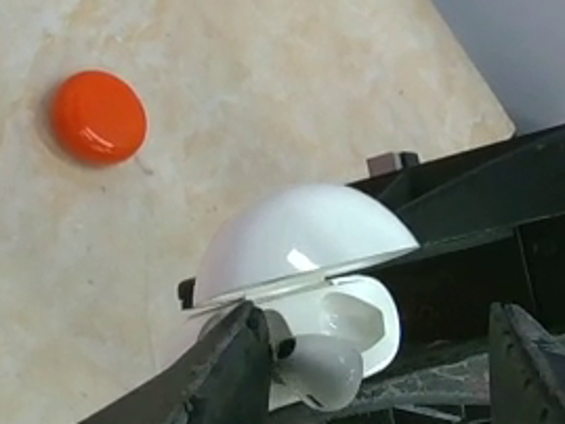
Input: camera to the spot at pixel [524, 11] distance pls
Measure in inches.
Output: 28.1
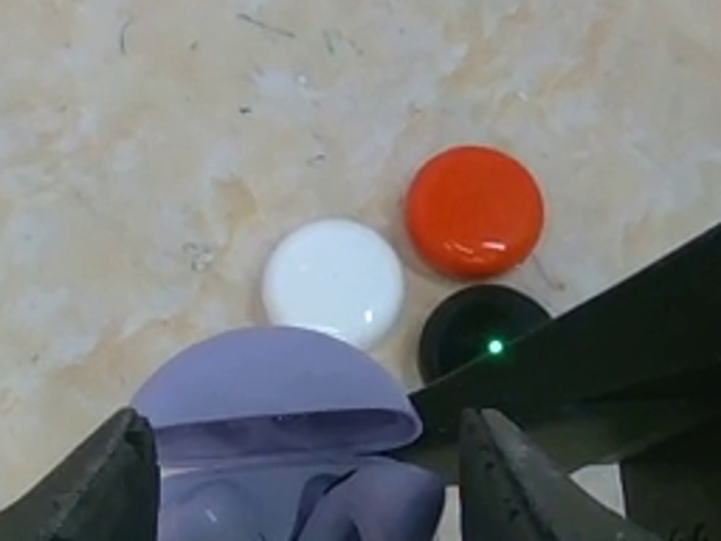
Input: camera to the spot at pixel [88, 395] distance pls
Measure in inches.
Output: 14.7
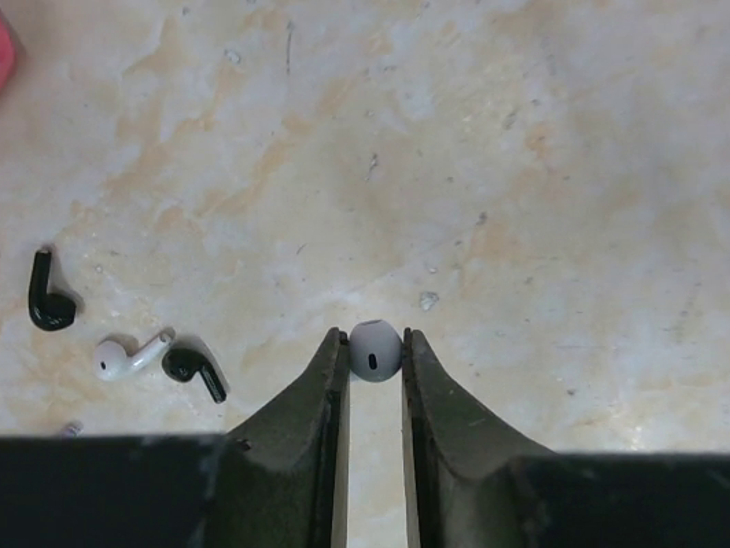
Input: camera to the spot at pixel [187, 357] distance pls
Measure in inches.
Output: 9.2
